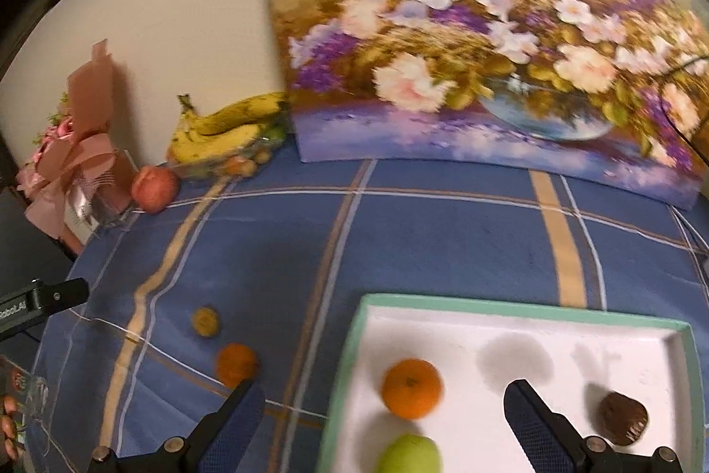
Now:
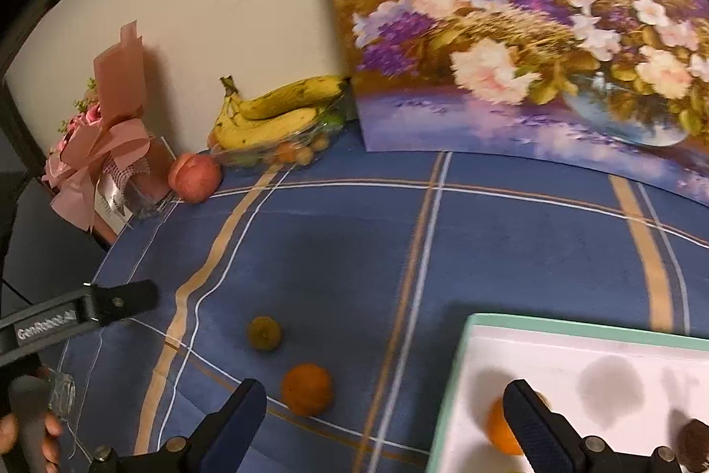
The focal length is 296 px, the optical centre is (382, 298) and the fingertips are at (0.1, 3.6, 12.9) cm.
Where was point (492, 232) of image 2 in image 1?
[401, 228]
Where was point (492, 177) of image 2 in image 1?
[411, 179]
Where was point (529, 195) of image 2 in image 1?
[443, 193]
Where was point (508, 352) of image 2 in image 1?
[405, 330]
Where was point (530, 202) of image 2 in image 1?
[443, 199]
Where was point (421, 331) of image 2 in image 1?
[333, 315]
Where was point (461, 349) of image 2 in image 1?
[356, 328]
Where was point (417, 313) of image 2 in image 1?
[330, 299]
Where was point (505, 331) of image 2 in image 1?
[402, 311]
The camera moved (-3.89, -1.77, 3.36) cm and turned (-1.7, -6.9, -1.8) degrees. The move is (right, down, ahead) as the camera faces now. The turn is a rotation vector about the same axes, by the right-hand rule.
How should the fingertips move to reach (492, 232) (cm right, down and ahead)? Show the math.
In image 1: (401, 228)
Lens distortion: too large to triangulate
Depth ≈ 22.8 cm
Right of the camera ≈ 9.1 cm
Down from the camera ≈ -5.4 cm
Offset = (right, down, depth) − fingertips = (9.1, -5.4, 22.8) − (0.1, 3.6, 12.9) = (9.0, -9.0, 9.9) cm
Would closing now pinch that exact spot? no
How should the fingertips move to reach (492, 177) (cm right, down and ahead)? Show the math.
In image 1: (411, 179)
Lens distortion: too large to triangulate
Depth ≈ 26.4 cm
Right of the camera ≈ 11.1 cm
Down from the camera ≈ -12.1 cm
Offset = (right, down, depth) − fingertips = (11.1, -12.1, 26.4) − (0.1, 3.6, 12.9) = (11.0, -15.7, 13.5) cm
Would closing now pinch that exact spot? no
